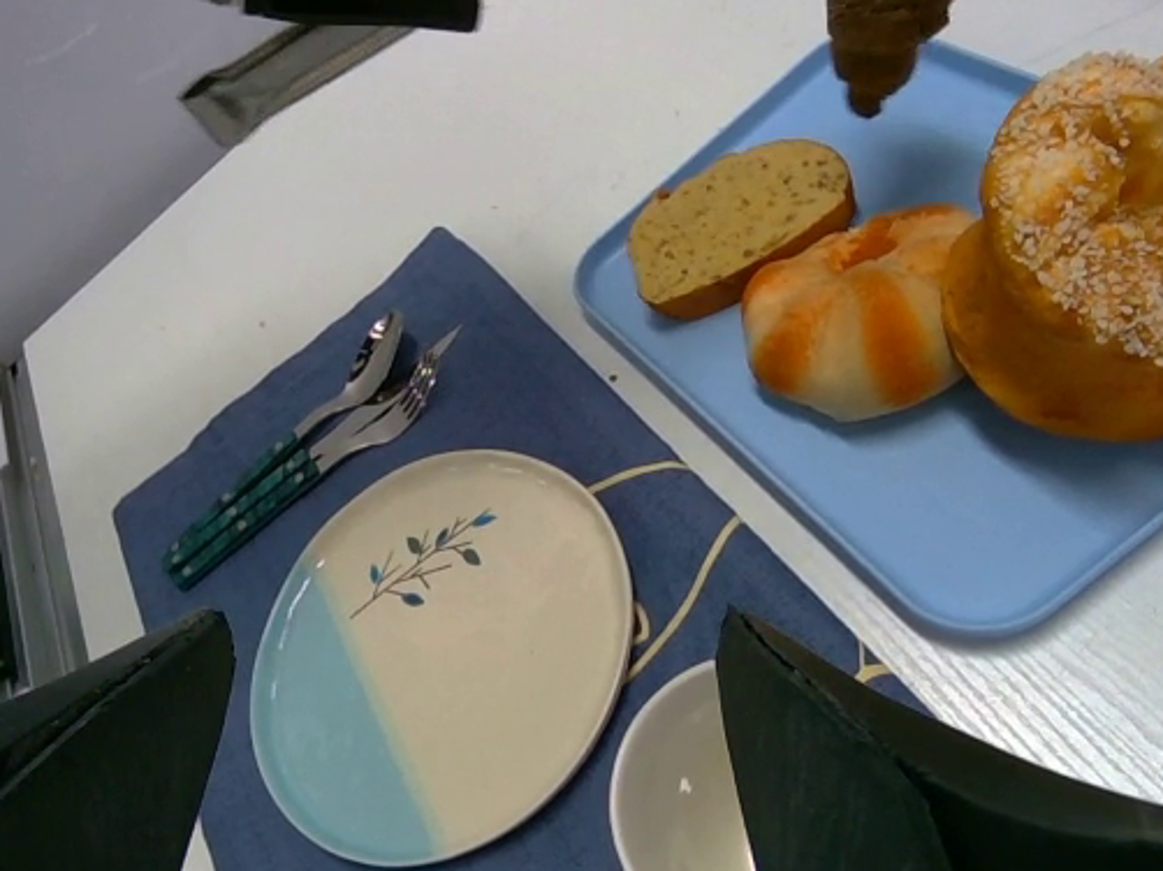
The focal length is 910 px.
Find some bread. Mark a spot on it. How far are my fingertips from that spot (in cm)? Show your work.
Where the fingertips would meet: pixel (474, 631), depth ≈ 14.9 cm
Bread: pixel (772, 198), depth ≈ 44.2 cm
Ahead = object depth − fingertip depth = 44.2 − 14.9 = 29.3 cm
Right of the fingertips ≈ 13.3 cm
Down from the fingertips ≈ -17.9 cm
Distance = √(ahead² + right² + down²) = √(29.3² + 13.3² + (-17.9)²) = 36.8 cm
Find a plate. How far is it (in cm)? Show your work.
Position in the image: (443, 656)
Edges: (343, 855), (540, 461)
Apparent size = √((540 − 343)² + (855 − 461)²) = 441 px
Real size ≈ 20.6 cm
Depth = focal length × real size ÷ apparent size = 910 × 20.6 ÷ 441 = 42.5 cm
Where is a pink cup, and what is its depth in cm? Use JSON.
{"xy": [675, 800], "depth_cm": 27.0}
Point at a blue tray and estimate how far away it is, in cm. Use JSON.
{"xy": [978, 517], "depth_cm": 34.7}
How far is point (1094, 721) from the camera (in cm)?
30.1
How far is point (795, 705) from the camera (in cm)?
11.3
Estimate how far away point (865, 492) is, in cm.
37.4
